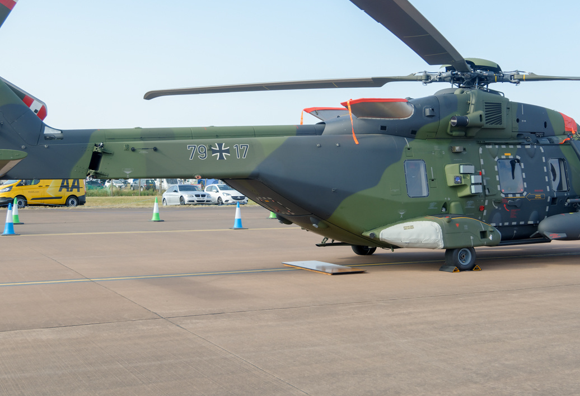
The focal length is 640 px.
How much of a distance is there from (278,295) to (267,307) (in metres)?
0.92

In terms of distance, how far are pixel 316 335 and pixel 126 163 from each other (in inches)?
192

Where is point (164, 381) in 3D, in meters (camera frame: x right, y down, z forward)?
(-1.01, 1.47, 5.13)

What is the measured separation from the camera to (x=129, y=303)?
8.42 metres

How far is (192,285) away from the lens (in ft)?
32.6

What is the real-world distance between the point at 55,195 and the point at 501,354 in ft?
114

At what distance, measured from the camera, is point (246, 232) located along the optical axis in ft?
66.8

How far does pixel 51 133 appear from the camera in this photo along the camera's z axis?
9.87 meters

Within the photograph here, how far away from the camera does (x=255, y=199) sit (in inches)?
454

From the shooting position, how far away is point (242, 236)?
1893 centimetres

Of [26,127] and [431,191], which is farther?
[431,191]

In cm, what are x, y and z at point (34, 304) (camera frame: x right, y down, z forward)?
(-335, 140, 833)

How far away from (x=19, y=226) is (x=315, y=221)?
14749 mm

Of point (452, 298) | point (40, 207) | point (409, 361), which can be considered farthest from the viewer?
point (40, 207)

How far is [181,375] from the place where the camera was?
5.31 metres

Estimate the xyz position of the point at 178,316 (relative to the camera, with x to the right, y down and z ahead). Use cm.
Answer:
(-133, 141, 764)

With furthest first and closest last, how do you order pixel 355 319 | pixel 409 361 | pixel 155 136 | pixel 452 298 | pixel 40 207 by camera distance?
1. pixel 40 207
2. pixel 155 136
3. pixel 452 298
4. pixel 355 319
5. pixel 409 361

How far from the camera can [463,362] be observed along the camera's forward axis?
5.70 metres

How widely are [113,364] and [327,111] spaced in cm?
747

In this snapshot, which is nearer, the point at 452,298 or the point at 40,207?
the point at 452,298

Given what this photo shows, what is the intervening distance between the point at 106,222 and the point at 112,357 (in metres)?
19.6

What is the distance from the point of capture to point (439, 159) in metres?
11.9

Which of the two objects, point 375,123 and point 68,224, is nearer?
point 375,123
